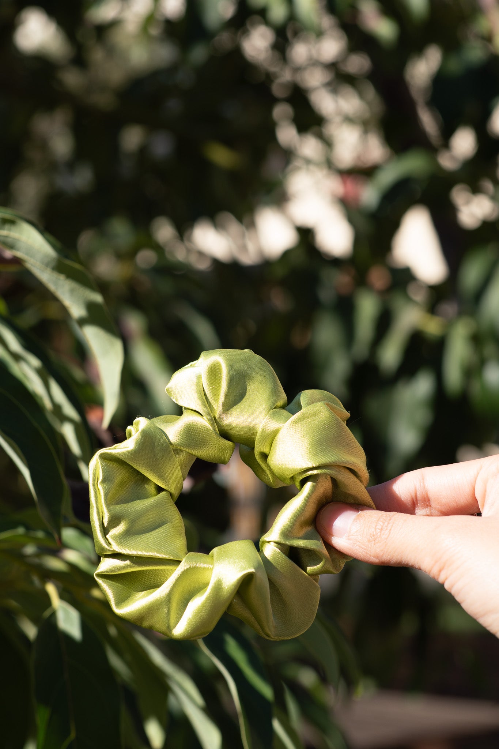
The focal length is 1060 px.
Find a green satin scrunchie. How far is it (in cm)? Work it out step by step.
Pixel: (231, 567)
Opposite edges: (141, 625), (303, 392)
Span in pixels = √((303 − 141)² + (625 − 392)²) = 284 px
True span ≈ 11.0 cm
Distance from the camera = focal length × true span ÷ span in pixels = 1060 × 11.0 ÷ 284 = 41.1 cm
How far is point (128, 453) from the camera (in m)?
0.401
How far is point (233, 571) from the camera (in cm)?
39.1
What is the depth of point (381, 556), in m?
0.404
